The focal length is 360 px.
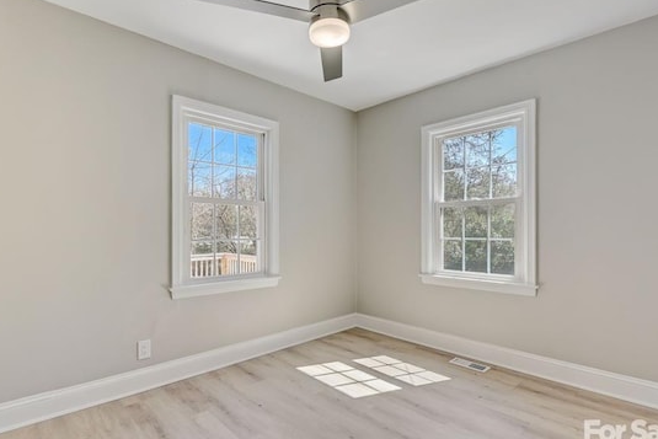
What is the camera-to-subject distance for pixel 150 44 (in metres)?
2.69

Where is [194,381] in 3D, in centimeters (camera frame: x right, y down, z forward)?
(-104, 126, 269)

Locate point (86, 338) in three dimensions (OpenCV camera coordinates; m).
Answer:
(-1.63, 0.80, 2.31)

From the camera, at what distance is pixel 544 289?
2891mm

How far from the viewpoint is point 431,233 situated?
144 inches

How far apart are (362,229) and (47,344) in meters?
3.12

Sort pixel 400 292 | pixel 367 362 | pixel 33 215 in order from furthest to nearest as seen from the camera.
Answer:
pixel 400 292 → pixel 367 362 → pixel 33 215

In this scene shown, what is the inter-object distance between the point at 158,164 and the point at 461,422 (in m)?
2.76

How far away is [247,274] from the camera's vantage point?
332cm

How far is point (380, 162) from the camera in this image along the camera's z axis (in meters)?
4.11

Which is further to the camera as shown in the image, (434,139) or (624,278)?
(434,139)

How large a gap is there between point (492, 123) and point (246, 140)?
2249 mm

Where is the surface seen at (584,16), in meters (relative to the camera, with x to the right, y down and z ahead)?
(1.70, -1.35, 2.47)

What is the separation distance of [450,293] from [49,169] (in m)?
3.36

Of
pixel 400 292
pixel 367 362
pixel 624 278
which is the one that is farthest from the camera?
pixel 400 292

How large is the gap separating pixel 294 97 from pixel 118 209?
6.74 feet

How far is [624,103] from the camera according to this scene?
256cm

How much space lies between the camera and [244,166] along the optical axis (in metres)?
3.33

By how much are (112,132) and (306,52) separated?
159 centimetres

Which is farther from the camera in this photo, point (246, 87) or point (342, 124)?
point (342, 124)

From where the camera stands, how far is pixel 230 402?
7.77 feet

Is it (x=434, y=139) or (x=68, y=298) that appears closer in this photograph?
(x=68, y=298)

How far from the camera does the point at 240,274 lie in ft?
10.7
